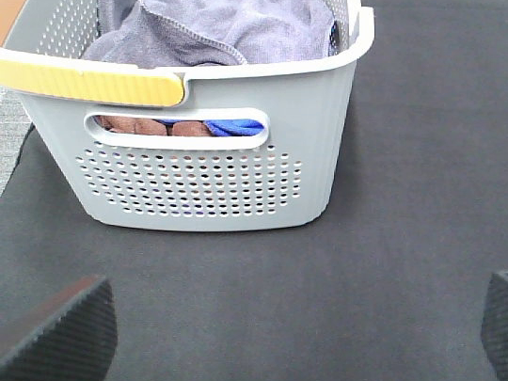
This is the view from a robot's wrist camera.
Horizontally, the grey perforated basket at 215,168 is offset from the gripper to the left.
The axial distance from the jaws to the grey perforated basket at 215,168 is 229 millimeters.
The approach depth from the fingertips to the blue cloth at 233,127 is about 300 millimeters.
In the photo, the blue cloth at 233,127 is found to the left of the gripper.
